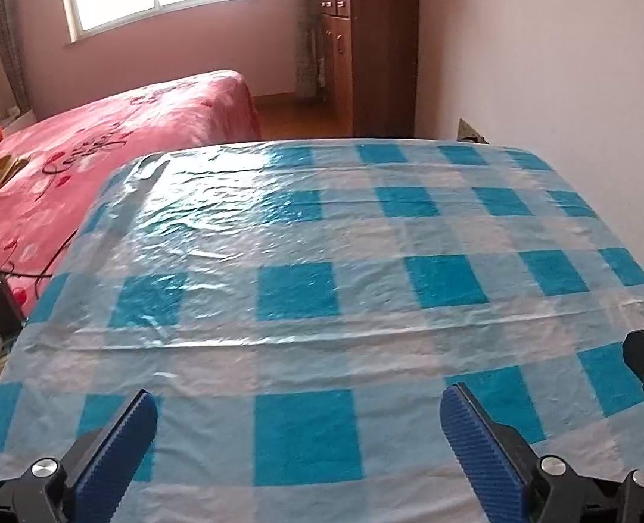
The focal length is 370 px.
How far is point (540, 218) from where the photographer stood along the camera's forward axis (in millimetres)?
342

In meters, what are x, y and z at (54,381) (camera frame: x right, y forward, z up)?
(-0.183, 0.190, -0.080)

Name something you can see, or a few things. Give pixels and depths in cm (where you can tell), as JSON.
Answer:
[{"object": "bed", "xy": [95, 151], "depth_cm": 80.0}, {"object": "pale pink wall", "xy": [601, 78]}, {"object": "table", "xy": [303, 317], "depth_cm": 24.3}, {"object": "floor", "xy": [296, 115], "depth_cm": 228.0}]

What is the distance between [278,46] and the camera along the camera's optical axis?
89.93 inches

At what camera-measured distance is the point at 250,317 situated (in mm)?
243

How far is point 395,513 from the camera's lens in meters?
0.146

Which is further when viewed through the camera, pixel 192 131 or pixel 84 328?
pixel 192 131

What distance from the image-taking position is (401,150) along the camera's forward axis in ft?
1.479

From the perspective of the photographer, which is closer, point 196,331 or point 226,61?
point 196,331

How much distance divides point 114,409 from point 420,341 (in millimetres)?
200

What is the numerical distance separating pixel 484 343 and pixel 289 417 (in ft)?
0.451

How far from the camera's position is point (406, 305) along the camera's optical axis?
252 mm

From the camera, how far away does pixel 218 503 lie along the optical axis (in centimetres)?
14.8

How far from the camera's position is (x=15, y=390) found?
17.7 cm

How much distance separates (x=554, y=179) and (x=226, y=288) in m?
0.440

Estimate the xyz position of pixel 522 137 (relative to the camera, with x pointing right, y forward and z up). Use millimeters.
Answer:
(542, 841, 343)

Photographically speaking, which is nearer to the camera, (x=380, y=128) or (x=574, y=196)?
(x=574, y=196)

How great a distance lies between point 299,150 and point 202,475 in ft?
1.260
